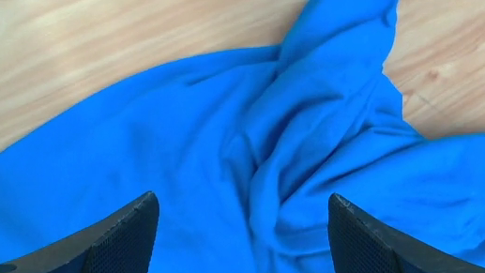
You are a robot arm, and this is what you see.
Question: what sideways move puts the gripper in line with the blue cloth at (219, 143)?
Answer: For the blue cloth at (219, 143): 1.8 cm to the left.

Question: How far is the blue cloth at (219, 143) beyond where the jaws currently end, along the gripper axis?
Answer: That'd be 11.0 cm.

